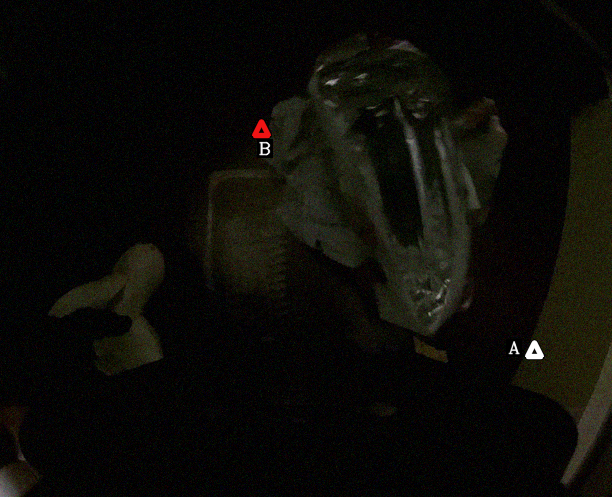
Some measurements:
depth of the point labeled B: 22.2cm
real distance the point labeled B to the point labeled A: 32.3cm
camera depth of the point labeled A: 19.9cm
